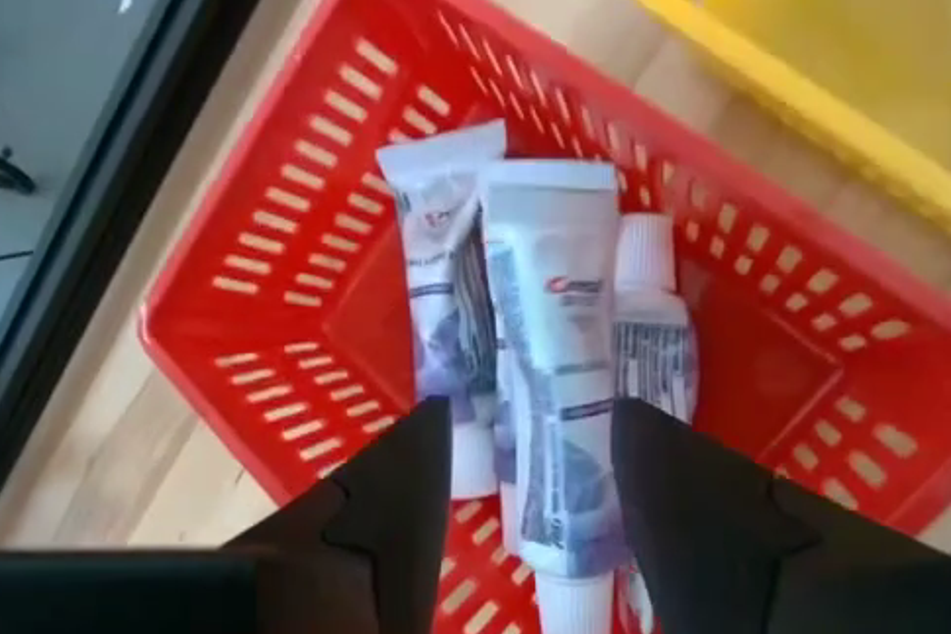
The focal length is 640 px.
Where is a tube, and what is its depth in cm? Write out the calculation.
Pixel: (430, 165)
Opposite edges: (439, 136), (494, 453)
Size in the image = √((494 − 439)² + (453 − 136)²) = 322 px
Actual size ≈ 8.4 cm
Depth = focal length × actual size / size in the image = 640 × 8.4 / 322 = 16.7 cm
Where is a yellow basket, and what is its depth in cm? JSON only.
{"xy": [846, 75], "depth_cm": 14.7}
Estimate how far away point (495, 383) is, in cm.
15.9
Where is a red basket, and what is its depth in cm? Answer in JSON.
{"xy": [875, 395], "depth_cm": 12.9}
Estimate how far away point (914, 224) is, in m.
0.145
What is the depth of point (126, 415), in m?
0.239
